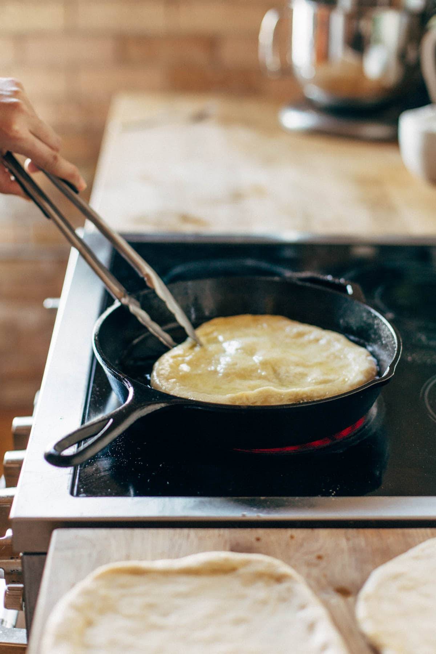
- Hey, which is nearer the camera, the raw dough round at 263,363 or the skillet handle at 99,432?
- the skillet handle
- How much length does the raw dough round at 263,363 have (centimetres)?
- 21.4 centimeters
